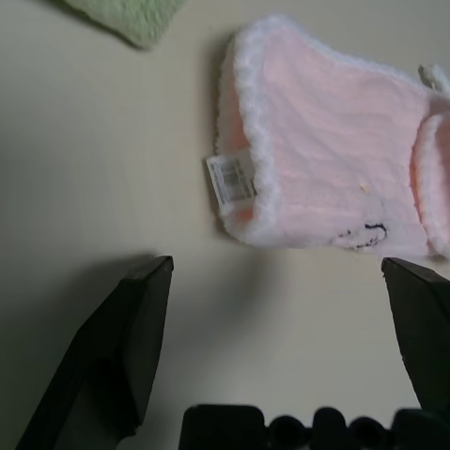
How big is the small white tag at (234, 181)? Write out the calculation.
True span ≈ 2.4 cm
Edge pixels: (227, 154), (241, 208)
Span in pixels = √((241 − 227)² + (208 − 154)²) = 56 px
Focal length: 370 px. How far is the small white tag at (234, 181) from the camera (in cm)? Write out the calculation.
Depth = focal length × true span / span in pixels = 370 × 2.4 / 56 = 15.9 cm
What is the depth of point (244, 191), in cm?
14.8
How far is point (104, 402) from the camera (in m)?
0.078
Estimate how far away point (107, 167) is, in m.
0.140
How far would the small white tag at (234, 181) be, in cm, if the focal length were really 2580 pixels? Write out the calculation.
Depth = focal length × true span / span in pixels = 2580 × 2.4 / 56 = 110.6 cm
